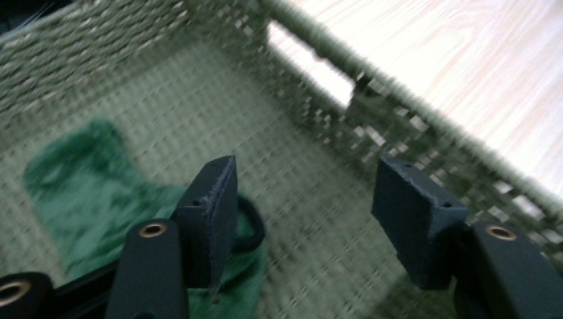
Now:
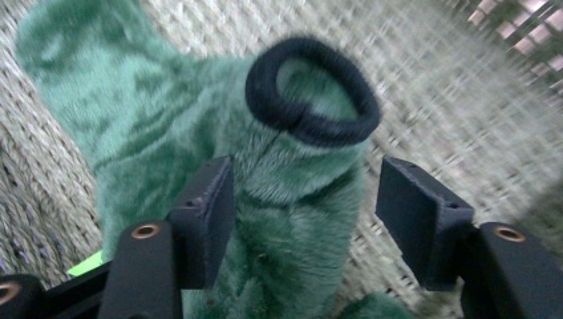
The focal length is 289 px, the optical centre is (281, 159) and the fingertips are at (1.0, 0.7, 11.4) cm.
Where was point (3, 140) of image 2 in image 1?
out of view
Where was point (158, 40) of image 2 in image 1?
[132, 172]
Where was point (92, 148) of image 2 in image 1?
[68, 249]
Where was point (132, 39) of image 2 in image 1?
[113, 170]
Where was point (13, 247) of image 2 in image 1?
out of view
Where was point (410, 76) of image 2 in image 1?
[307, 199]
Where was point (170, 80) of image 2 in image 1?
[137, 200]
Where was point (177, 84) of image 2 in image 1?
[142, 203]
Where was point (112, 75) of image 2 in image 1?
[93, 194]
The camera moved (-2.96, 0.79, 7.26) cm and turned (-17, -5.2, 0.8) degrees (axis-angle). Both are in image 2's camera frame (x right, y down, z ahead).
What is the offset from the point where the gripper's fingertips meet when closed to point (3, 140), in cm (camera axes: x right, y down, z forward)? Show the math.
In image 1: out of view, so can't triangulate
Depth ≈ 18.5 cm
Right of the camera ≈ -18.0 cm
Down from the camera ≈ -1.3 cm
From the fingertips = (right, down, depth) − fingertips = (-18.0, -1.3, 18.5) − (1.0, 0.7, 11.4) = (-19.0, -2.0, 7.1) cm
Between the fingers? no
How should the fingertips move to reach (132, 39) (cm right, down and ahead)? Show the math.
In image 1: (113, 170)
Lens distortion: small
With the camera's turn undone = (113, 170) rotated by (17, 5.2, -0.8) degrees = (142, 86)
Shift in y = 86 − 39 = 47 px
Pixels from centre = 86 − 159 = -73 px
Depth = (focal length × move down − pixels from centre × move ahead) / shift = (289 × 0.79 − (-73) × 7.26) / 47 = (228.31 − (-529.98)) / 47 = 758.29 / 47 = 16.1 cm
Right of the camera ≈ -8.4 cm
Down from the camera ≈ -6.8 cm
From the fingertips = (right, down, depth) − fingertips = (-8.4, -6.8, 16.1) − (1.0, 0.7, 11.4) = (-9.4, -7.5, 4.7) cm
Between the fingers? no
